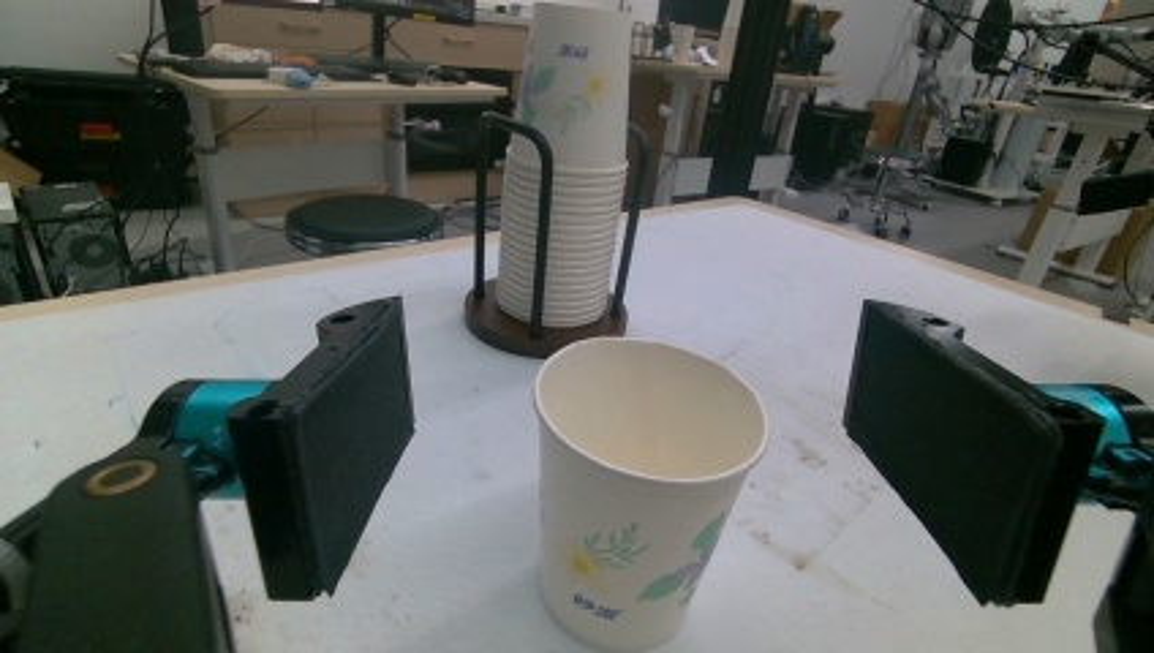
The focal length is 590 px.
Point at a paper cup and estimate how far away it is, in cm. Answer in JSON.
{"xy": [651, 414], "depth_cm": 21.0}
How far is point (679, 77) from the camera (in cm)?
225.9
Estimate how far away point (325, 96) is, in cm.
127.9
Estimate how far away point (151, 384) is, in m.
0.291
